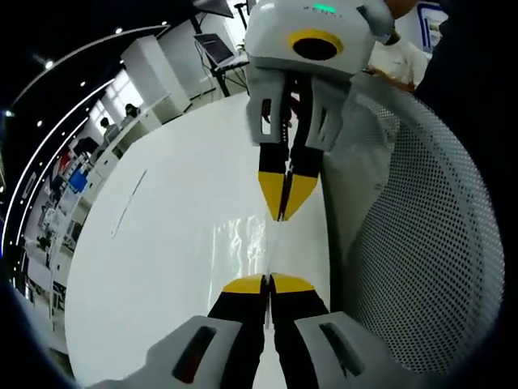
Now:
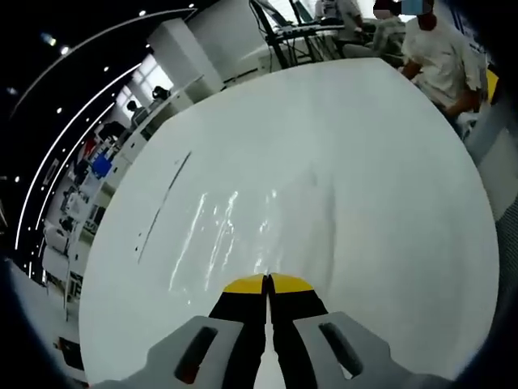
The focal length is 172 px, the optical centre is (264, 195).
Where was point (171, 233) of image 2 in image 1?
[130, 234]
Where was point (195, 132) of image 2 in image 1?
[151, 159]
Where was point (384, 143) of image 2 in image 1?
[257, 166]
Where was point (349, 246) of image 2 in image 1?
[215, 233]
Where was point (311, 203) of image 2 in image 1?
[201, 209]
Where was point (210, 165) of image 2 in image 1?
[156, 187]
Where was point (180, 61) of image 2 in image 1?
[151, 78]
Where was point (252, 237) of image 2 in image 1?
[172, 230]
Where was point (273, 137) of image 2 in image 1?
[194, 166]
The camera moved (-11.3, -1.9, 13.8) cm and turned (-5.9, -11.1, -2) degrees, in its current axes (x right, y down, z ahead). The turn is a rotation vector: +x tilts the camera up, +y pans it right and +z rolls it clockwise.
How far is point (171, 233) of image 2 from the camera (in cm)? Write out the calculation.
Same point in image 1: (130, 234)
Lens distortion: too large to triangulate
Depth by eye ~ 29.5 cm
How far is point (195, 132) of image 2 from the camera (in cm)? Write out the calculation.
Same point in image 1: (151, 159)
Lens distortion: too large to triangulate
Depth by eye ~ 51.6 cm
